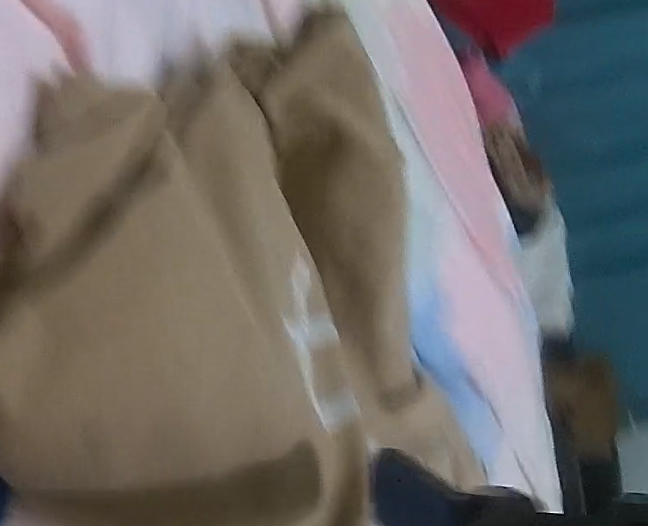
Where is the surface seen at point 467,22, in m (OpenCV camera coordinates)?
(0.341, -0.535, 1.352)

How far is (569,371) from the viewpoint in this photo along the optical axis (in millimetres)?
1951

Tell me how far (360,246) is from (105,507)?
14.2 centimetres

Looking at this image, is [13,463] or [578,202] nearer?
[13,463]

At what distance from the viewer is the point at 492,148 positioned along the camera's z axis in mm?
1489

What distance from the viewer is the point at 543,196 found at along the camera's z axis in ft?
4.787

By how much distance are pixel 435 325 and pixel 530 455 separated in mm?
370

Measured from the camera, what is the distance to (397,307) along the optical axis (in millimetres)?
254

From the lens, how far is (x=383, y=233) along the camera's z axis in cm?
24.3

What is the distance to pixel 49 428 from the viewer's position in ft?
0.412

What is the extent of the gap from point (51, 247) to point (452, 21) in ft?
4.544

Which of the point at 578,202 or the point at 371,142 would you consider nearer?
the point at 371,142

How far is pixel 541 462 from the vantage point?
833 mm

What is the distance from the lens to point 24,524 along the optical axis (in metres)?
0.125

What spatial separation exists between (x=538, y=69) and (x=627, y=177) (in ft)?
1.389

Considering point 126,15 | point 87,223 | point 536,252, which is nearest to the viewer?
point 87,223

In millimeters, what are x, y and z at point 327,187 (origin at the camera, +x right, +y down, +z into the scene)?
(2, -27, 232)

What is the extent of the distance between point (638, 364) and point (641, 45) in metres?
1.079

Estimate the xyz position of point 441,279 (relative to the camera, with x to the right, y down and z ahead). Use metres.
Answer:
(0.099, 0.013, 0.532)

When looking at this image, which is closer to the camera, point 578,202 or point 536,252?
point 536,252

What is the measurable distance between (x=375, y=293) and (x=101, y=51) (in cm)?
13.4

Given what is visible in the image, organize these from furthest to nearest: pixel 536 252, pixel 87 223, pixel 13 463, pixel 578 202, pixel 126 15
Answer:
pixel 578 202 → pixel 536 252 → pixel 126 15 → pixel 87 223 → pixel 13 463

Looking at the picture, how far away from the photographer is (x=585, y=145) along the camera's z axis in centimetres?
174.3
